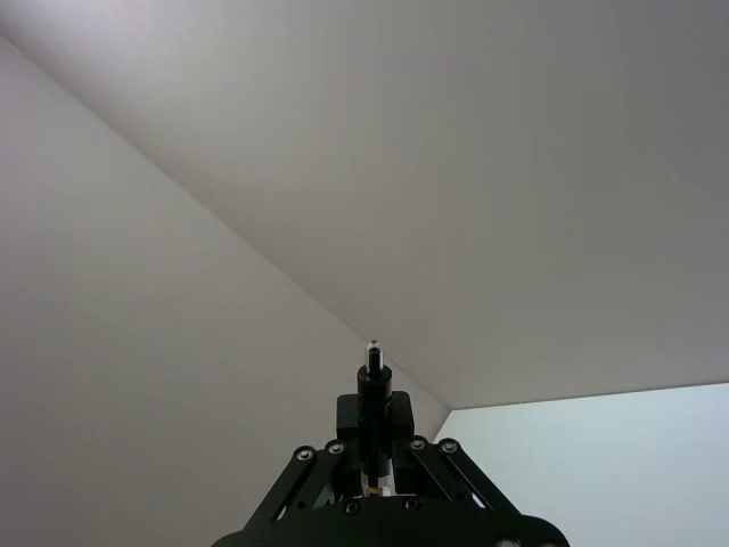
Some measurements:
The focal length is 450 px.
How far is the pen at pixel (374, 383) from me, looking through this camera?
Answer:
Around 15.4 cm.
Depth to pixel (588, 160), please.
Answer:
Somewhere near 33.1 cm.
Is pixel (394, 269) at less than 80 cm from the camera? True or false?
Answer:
true
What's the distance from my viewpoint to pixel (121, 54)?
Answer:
The depth is 59.1 cm.
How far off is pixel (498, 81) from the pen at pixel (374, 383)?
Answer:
Around 26.2 cm, point to point.
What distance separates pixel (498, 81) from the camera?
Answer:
Its depth is about 32.3 cm.
